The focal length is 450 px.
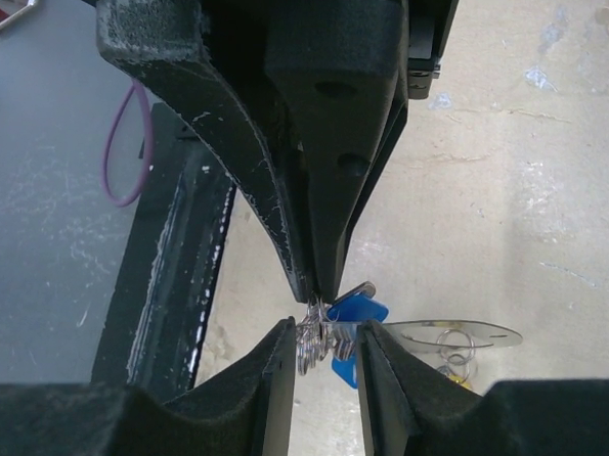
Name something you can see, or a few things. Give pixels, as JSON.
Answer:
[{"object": "blue tag", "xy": [355, 310]}]

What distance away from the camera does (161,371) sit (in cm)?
38.6

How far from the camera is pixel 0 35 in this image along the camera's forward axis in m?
0.721

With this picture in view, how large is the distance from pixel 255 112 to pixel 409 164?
0.847 feet

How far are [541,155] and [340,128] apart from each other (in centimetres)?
25.6

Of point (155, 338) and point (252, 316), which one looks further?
point (155, 338)

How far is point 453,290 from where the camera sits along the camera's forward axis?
0.970 ft

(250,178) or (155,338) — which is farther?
(155,338)

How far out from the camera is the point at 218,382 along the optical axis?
8.9 centimetres

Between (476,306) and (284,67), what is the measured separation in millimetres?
255

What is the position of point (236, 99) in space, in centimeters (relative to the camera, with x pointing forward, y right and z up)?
(9.3, -1.4, 2.6)

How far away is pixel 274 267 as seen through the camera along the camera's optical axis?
1.211 ft

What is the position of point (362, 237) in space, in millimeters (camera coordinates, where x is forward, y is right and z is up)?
(340, 45, -8)

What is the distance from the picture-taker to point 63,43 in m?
0.627

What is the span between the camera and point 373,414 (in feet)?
0.346

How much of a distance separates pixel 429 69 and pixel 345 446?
0.264m

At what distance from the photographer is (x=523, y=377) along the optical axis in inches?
10.23

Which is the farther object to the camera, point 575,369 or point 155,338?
point 155,338
